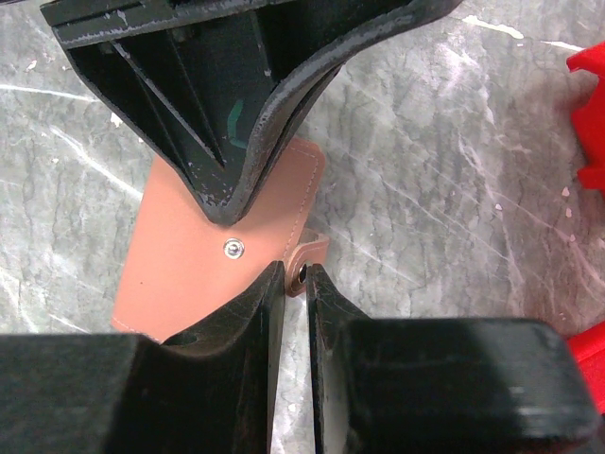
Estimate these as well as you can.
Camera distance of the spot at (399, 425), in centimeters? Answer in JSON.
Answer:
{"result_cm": 2.9}
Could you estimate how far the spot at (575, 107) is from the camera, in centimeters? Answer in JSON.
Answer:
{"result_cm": 18.4}
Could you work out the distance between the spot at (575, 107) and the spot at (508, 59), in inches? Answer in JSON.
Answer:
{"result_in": 1.7}
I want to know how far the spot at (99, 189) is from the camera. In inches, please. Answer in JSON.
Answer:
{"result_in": 7.2}
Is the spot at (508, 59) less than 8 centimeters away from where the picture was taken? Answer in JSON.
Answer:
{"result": false}
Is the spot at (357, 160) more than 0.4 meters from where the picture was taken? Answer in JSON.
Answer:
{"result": false}
